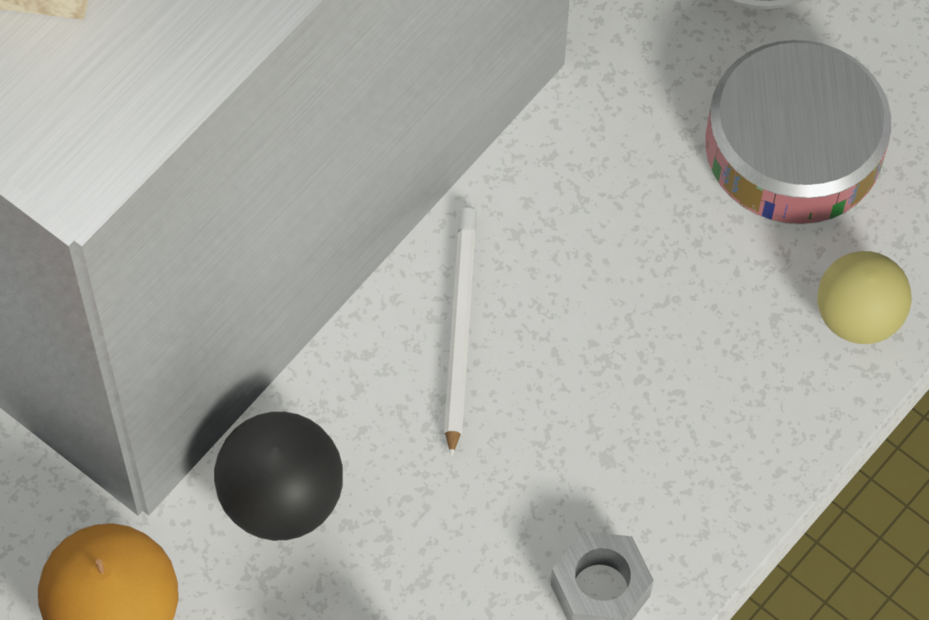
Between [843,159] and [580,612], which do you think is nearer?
[580,612]

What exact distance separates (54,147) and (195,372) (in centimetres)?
18.2

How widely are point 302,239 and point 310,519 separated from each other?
4.78 inches

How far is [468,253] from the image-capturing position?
4.186 feet

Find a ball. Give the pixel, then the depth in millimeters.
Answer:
(279,475), 1175 millimeters

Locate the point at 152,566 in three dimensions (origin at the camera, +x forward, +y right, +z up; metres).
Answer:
(1.163, -0.132, -0.109)

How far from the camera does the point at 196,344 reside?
1145mm

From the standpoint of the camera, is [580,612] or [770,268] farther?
[770,268]

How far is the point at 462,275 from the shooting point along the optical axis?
1.271 m

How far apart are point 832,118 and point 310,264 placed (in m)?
0.261

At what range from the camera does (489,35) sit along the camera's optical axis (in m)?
1.216

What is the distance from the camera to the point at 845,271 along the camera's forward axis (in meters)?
1.238

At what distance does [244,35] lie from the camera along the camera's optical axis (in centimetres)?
103.0

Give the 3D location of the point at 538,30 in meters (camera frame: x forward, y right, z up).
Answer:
(1.268, 0.034, 0.130)

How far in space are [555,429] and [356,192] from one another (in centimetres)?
14.6

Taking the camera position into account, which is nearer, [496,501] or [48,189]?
[48,189]

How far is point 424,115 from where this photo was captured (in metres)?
1.208

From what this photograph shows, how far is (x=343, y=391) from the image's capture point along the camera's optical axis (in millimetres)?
1252

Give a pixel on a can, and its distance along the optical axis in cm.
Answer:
[797,131], 127.5 cm
